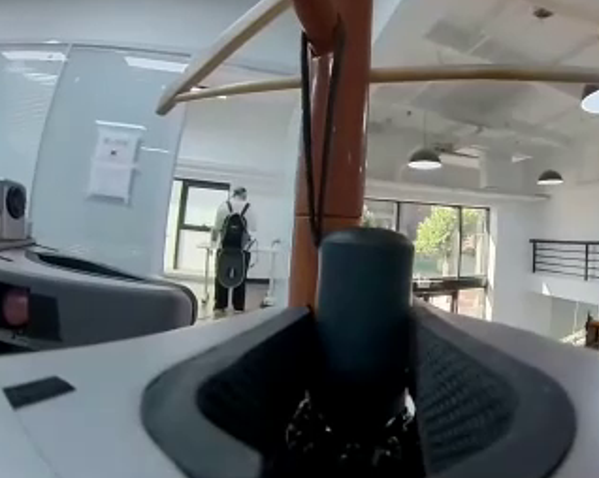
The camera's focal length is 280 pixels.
[request] Compute the norm of the vector from the spot at column 509, row 57 to the dark teal handle at column 366, row 288. If it isn't there, say skip.
[reply] 12.9 ft
